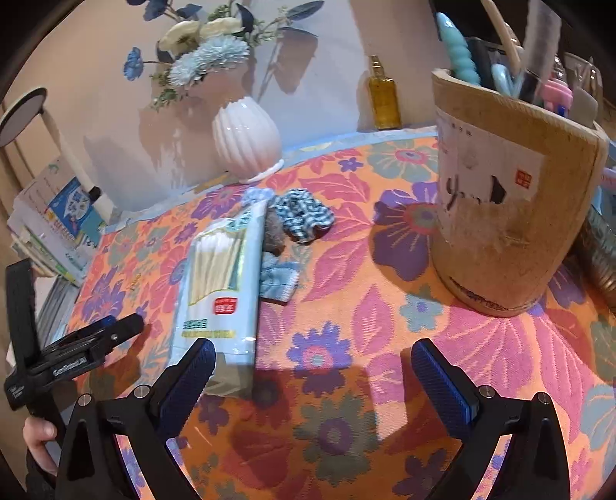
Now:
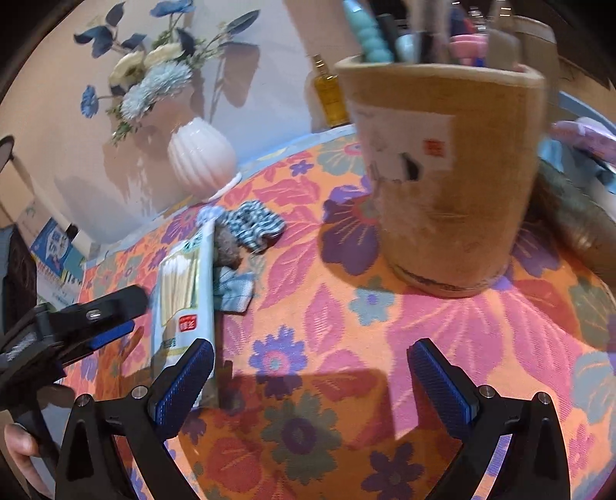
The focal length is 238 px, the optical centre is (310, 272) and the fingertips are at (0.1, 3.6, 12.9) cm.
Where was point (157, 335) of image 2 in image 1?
[182, 313]
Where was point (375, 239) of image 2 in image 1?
[426, 248]
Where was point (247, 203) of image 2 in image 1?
[294, 191]
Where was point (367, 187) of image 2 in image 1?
[418, 196]
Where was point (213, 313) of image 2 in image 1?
[257, 299]
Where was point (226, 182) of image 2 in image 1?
[269, 167]
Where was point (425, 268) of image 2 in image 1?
[479, 284]
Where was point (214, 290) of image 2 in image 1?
[259, 275]
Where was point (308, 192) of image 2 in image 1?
[357, 190]
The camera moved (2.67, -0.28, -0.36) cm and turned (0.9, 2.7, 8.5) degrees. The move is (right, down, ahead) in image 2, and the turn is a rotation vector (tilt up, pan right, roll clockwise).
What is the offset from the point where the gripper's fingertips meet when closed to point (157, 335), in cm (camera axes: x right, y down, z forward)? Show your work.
In image 1: (182, 313)
Lens distortion: too large to triangulate
Depth by eye ≈ 17.2 cm
Right of the camera ≈ -13.4 cm
Down from the camera ≈ 5.6 cm
Offset = (right, down, depth) − fingertips = (-13.4, 5.6, 17.2) − (0.1, 3.6, 12.9) = (-13.5, 2.0, 4.3) cm
Is that point where the fingertips would close? no
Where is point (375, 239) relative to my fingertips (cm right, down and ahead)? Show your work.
In image 1: (426, 248)
Lens distortion: too large to triangulate
Depth by eye ≈ 16.3 cm
Right of the camera ≈ 4.6 cm
Down from the camera ≈ -2.3 cm
Offset = (right, down, depth) − fingertips = (4.6, -2.3, 16.3) − (0.1, 3.6, 12.9) = (4.5, -5.9, 3.4) cm
Is that point where the fingertips would close? no
